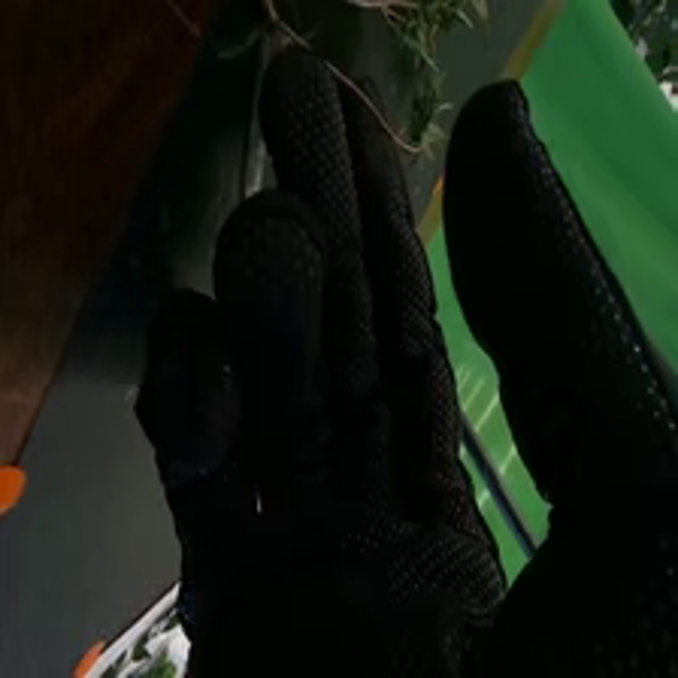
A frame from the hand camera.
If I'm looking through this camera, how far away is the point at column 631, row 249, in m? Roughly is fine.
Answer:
1.09 metres
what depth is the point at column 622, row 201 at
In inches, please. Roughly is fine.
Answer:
43 inches
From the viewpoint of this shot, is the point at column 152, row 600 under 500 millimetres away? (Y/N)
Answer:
Y
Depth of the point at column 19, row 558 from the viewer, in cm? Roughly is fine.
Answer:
12 centimetres
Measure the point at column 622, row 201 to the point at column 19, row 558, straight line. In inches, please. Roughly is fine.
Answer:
56 inches
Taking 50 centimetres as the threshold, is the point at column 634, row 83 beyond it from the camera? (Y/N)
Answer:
Y
